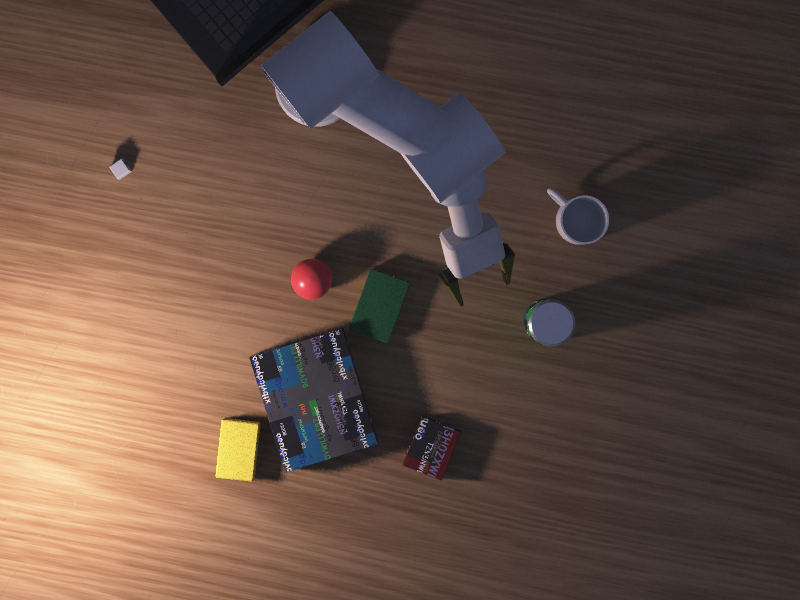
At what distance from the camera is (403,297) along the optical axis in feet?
8.675

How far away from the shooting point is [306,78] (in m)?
1.948

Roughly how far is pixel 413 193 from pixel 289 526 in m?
0.586

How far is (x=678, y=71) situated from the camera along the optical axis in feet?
8.741

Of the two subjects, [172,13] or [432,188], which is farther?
[172,13]

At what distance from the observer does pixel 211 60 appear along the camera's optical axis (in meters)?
2.651

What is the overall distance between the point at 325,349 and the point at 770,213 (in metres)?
0.764

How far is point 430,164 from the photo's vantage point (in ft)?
6.832

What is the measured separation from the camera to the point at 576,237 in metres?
2.667

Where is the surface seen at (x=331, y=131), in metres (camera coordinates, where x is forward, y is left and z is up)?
(2.666, 0.112, 0.277)

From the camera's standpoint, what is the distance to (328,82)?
1.954 meters

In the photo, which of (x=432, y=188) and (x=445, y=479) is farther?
(x=445, y=479)

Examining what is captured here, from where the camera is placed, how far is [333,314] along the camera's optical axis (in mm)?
2674

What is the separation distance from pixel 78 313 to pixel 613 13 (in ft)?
3.306

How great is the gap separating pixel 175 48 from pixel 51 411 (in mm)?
631

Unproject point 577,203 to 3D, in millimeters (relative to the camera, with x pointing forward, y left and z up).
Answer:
(2666, -291, 158)

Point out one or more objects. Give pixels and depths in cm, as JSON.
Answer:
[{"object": "sponge", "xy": [379, 305], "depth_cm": 264.4}, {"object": "can", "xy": [549, 322], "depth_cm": 256.4}]
